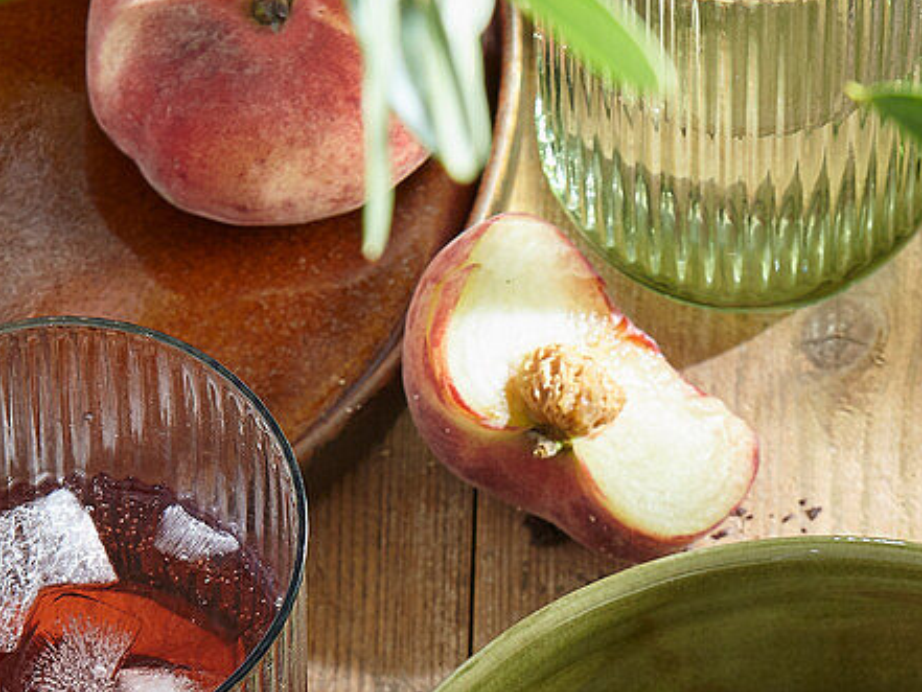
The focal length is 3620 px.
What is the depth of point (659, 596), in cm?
60.6
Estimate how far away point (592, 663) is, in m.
0.611
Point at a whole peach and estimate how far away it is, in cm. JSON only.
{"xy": [235, 65], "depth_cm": 66.8}
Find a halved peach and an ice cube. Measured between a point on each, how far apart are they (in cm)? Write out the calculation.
Halved peach: pixel (563, 396), depth ≈ 65.1 cm
Ice cube: pixel (5, 571), depth ≈ 62.9 cm
Difference in the image plane ≈ 10.2 cm
Depth difference = 65.1 - 62.9 = 2.2 cm
Total distance = √(difference in the image plane² + depth difference²) = √(10.2² + 2.2²) = 10.4 cm
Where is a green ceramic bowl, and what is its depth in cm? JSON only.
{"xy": [862, 651], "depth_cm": 62.6}
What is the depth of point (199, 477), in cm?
64.9
